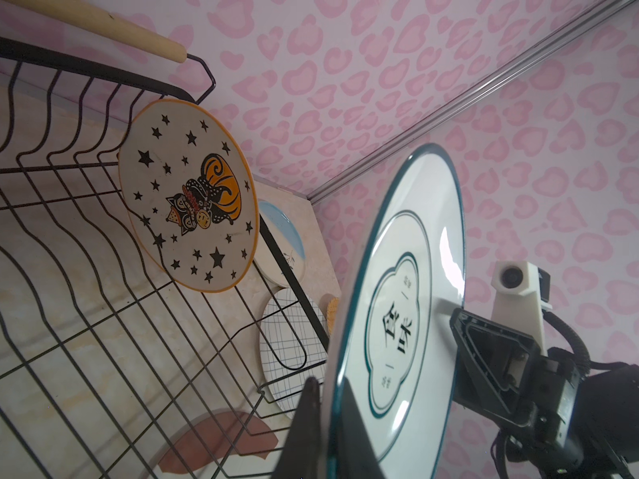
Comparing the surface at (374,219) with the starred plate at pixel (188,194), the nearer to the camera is the surface at (374,219).
